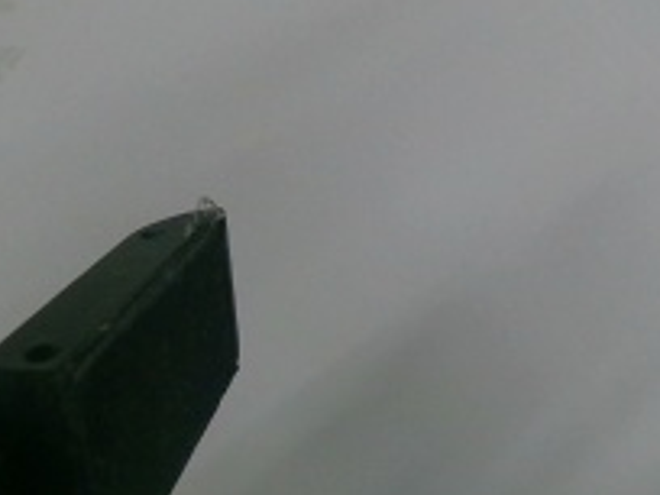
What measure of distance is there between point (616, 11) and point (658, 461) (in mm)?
109

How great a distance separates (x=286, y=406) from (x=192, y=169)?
0.060m

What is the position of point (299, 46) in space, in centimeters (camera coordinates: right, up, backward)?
(-0.7, 5.1, -17.8)

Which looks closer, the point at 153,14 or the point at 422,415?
the point at 422,415

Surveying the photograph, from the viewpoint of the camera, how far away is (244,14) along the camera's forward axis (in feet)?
0.607

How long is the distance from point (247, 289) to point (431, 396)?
45 mm

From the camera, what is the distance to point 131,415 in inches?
3.00

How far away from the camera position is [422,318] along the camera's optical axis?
145mm

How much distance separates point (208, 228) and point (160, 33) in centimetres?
11.1

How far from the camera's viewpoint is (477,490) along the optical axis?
0.427ft

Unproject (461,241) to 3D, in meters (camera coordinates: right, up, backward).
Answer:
(0.028, 0.001, -0.150)

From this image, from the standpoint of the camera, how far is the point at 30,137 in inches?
7.10

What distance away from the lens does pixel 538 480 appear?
0.422 feet

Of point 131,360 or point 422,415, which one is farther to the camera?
point 422,415

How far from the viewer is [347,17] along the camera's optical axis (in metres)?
0.180

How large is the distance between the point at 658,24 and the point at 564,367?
0.302ft

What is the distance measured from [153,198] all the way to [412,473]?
8.4 cm

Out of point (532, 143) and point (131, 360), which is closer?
point (131, 360)

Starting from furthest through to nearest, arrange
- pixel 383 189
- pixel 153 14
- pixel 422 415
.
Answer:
pixel 153 14
pixel 383 189
pixel 422 415

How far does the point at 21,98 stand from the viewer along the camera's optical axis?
0.185 metres

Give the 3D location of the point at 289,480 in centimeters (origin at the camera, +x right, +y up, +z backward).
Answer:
(-0.7, -4.4, -13.8)

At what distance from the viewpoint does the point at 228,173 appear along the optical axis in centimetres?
16.7

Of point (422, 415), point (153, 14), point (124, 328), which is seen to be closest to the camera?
point (124, 328)
